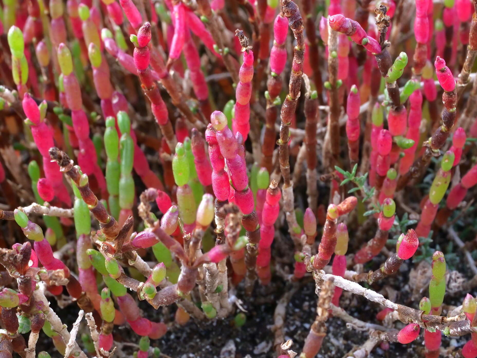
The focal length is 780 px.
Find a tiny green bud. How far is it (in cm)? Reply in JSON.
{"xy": [16, 42], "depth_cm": 39.7}
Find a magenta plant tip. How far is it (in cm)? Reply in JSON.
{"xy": [408, 245], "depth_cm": 33.8}
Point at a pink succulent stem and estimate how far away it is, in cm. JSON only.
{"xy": [44, 147], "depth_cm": 40.5}
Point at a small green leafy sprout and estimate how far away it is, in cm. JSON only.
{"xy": [359, 187], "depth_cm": 39.7}
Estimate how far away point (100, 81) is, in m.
0.435
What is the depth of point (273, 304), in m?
0.451
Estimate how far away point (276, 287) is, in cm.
44.9
